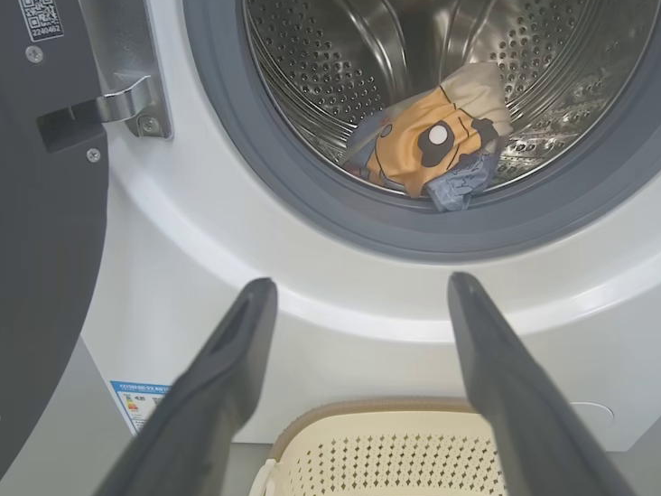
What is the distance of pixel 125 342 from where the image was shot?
38.6cm

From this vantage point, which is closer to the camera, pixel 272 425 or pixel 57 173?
pixel 57 173

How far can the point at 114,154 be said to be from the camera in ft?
0.902

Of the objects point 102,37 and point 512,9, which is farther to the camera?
point 512,9

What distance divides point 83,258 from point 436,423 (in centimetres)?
33.0

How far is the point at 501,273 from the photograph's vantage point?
0.336m

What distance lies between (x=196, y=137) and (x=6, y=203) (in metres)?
0.110

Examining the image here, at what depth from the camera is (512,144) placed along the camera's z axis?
0.336 meters

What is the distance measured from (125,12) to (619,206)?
0.336 m

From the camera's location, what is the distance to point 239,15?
0.234 m

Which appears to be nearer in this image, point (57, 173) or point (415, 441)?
point (57, 173)

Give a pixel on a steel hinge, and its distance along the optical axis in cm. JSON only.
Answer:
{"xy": [113, 29], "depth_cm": 22.6}

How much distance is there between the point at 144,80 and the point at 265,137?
0.241 feet

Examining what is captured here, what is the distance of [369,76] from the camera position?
0.516 m

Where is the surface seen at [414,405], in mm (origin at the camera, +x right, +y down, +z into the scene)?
(80, 147, 412)

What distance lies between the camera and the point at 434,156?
0.339 m

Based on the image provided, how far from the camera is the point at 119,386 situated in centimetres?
43.0

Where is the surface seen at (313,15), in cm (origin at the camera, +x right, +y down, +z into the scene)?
(-1.9, -26.2, 47.4)
